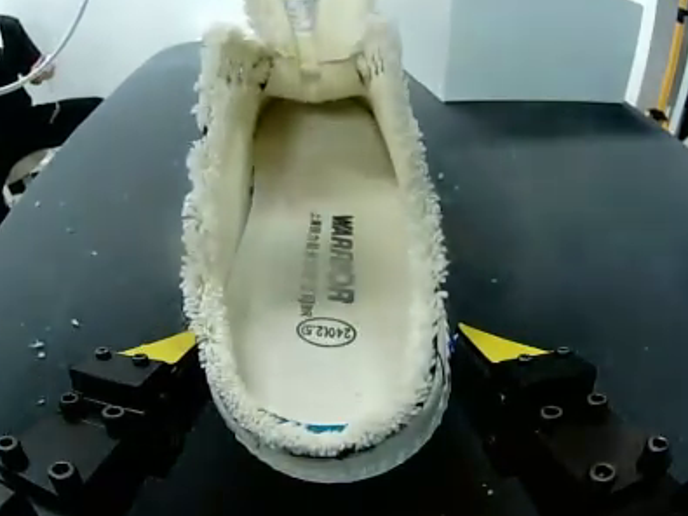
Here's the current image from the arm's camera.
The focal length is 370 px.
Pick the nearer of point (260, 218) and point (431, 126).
Pretty sure it's point (260, 218).
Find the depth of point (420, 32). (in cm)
It's 31.7 centimeters away.
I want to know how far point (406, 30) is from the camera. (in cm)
The camera is 34.8 centimeters from point (406, 30).
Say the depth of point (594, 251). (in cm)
About 17.3 centimeters.
